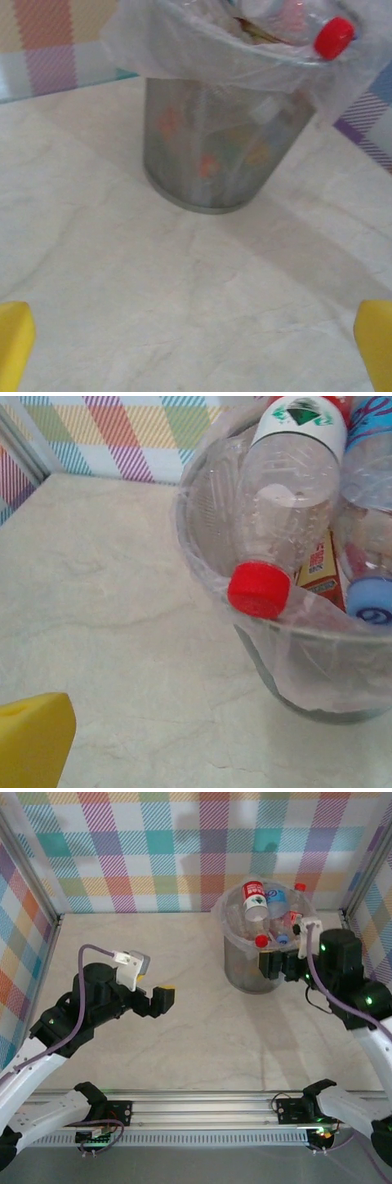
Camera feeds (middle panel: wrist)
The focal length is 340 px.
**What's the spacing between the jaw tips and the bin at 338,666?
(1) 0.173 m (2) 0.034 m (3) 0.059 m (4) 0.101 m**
(4) 0.101 m

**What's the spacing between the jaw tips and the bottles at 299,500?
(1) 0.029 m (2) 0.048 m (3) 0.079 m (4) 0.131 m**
(4) 0.131 m

